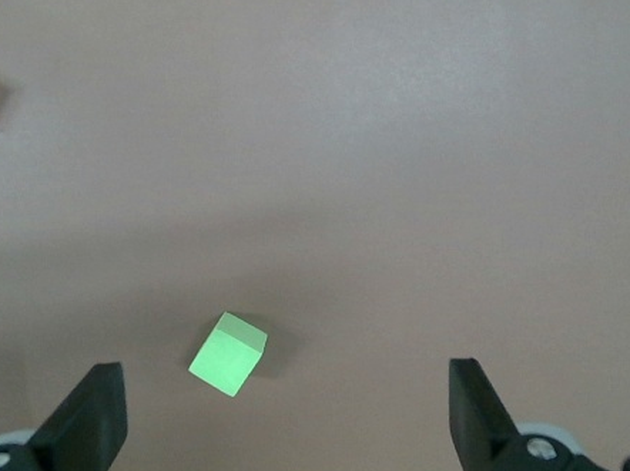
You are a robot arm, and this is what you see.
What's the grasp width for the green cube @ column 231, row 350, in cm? That'd be about 6 cm.
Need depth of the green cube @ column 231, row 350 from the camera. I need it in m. Approximately 0.61 m.
